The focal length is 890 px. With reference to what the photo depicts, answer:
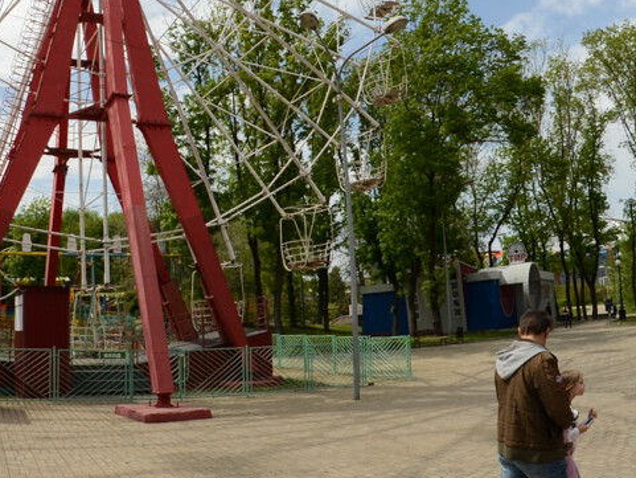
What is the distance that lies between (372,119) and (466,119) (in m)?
16.2

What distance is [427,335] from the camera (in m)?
51.0

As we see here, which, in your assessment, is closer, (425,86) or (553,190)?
(425,86)

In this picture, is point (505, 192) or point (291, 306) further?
point (505, 192)

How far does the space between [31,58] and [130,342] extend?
7.88 meters

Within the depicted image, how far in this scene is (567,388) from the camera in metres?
6.55

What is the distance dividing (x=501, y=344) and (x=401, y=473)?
90.3 ft

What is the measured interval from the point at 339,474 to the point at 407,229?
29822mm

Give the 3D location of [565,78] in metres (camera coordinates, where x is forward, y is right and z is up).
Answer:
(49.85, 13.16, 8.78)

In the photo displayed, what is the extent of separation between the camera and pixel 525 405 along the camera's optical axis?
21.0 feet

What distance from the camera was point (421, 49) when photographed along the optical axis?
41.0 metres

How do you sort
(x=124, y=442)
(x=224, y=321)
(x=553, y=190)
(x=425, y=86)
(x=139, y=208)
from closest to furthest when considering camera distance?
(x=124, y=442)
(x=139, y=208)
(x=224, y=321)
(x=425, y=86)
(x=553, y=190)

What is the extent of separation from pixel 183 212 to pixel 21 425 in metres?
7.22

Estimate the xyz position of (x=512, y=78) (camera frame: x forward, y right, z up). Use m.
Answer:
(42.58, 8.90, 7.54)

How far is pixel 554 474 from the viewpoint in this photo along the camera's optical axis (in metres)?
6.35

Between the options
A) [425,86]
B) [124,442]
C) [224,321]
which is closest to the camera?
[124,442]

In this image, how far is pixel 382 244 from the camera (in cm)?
4175

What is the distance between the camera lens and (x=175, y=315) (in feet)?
71.9

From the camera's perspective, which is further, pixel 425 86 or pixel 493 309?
pixel 493 309

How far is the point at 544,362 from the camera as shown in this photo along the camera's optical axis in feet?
21.0

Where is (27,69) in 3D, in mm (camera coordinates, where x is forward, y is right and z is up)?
(22039, -7552, 4377)

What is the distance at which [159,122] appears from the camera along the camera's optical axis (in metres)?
20.2

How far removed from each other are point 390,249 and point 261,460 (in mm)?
29450
